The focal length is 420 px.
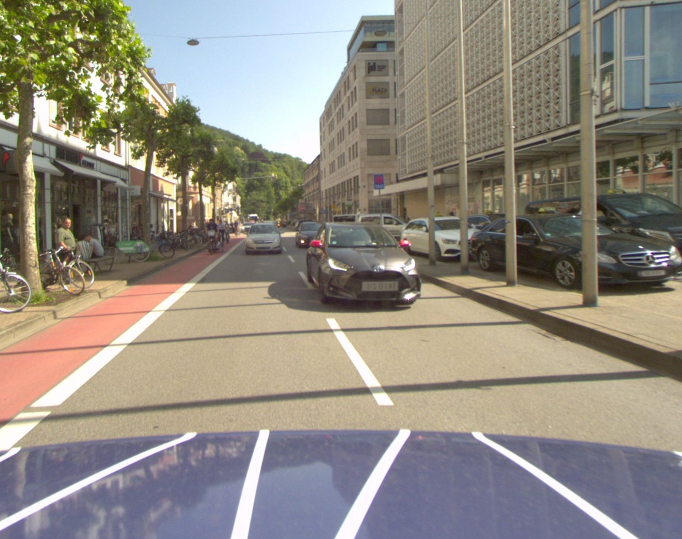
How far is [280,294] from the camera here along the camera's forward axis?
9.26 metres

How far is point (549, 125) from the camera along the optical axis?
21.0 metres

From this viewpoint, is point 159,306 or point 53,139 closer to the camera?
point 159,306

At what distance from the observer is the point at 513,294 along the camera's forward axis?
28.9 feet

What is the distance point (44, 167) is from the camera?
14.2m

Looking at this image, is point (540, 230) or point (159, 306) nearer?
point (159, 306)

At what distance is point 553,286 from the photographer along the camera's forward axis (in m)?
10.2

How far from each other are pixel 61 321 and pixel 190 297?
109 inches

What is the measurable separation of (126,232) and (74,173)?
9.46 metres

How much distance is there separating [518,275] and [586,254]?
3.92 meters

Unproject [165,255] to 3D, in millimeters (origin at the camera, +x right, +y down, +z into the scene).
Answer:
(-8757, -637, 19276)

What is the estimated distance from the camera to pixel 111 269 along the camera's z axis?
45.5 ft

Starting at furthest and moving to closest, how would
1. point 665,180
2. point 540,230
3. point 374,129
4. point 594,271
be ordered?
point 374,129 → point 665,180 → point 540,230 → point 594,271

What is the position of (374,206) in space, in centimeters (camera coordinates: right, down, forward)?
(422, -930, 6151)

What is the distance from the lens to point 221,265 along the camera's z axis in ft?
49.8

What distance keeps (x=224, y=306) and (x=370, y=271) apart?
9.45ft

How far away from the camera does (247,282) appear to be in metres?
11.0

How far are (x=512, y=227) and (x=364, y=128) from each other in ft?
176

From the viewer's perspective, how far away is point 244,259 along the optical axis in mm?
17474

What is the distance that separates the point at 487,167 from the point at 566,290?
19.0m

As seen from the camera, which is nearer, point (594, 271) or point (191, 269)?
point (594, 271)

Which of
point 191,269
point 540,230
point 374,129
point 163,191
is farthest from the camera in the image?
point 374,129

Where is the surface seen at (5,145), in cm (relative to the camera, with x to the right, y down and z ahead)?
(-1198, -433, 1250)
